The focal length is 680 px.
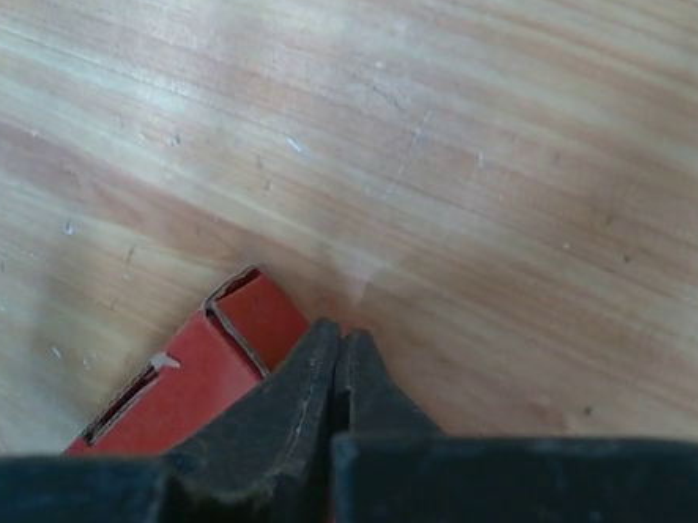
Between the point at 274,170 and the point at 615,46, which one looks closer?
the point at 615,46

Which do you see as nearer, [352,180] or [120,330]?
[352,180]

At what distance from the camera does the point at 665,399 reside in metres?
0.137

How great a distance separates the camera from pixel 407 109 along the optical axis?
0.457 ft

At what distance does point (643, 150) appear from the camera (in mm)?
124

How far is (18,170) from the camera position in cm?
18.6

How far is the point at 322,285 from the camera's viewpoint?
0.524 feet

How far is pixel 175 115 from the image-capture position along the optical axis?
16.1 cm

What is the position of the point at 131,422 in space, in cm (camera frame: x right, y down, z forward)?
(-5.1, 3.8, 16.1)

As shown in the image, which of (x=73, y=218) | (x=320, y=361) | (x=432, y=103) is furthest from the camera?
(x=73, y=218)

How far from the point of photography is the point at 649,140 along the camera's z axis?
0.405ft

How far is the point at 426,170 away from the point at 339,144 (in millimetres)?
20

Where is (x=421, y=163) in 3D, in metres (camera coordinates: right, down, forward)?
(0.015, -0.021, 0.141)

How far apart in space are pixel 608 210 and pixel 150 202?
109mm

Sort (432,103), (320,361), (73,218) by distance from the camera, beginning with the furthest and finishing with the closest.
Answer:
(73,218) → (432,103) → (320,361)

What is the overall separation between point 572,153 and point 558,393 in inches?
2.04

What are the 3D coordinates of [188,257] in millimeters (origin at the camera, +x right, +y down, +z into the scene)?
(-40, -1, 172)

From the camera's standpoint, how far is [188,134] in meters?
0.161

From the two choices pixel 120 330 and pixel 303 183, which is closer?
pixel 303 183

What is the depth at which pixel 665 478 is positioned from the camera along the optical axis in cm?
3.4

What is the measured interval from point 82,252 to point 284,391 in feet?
0.351

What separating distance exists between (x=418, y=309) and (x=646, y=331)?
4.8cm

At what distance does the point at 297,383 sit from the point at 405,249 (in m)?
0.053
